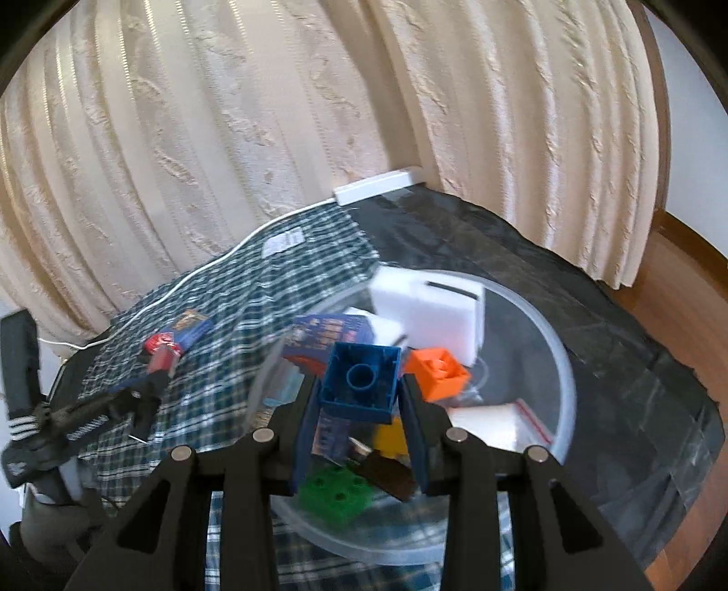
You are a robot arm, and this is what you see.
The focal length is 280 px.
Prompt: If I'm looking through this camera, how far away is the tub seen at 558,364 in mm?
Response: around 143 millimeters

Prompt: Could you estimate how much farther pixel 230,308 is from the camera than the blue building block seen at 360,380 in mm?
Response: around 241 millimeters

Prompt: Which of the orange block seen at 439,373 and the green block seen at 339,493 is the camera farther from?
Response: the orange block

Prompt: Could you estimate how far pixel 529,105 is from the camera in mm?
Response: around 417 millimeters

